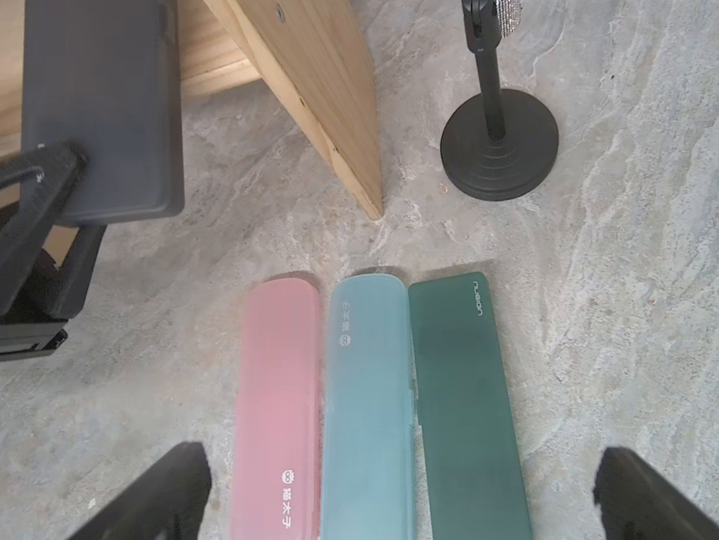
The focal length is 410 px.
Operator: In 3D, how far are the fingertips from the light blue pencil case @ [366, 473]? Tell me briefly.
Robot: Roughly 27.3 centimeters.
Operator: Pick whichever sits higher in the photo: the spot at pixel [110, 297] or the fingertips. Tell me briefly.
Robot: In the photo, the spot at pixel [110, 297] appears higher than the fingertips.
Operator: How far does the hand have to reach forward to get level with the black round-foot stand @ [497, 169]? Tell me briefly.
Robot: Looks like 30.6 centimeters.
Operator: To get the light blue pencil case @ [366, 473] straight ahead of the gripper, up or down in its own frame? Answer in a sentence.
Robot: It's down in the gripper's frame.
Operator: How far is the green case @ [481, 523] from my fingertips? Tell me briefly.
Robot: 25.7 centimeters.
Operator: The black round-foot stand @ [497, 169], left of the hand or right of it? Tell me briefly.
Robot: Right for the black round-foot stand @ [497, 169].
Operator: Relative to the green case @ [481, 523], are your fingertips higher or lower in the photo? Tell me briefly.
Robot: In the photo, the fingertips appear higher than the green case @ [481, 523].
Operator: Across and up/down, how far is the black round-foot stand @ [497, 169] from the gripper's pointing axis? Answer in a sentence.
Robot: Go 8.8 centimeters to the right and 3.9 centimeters down.
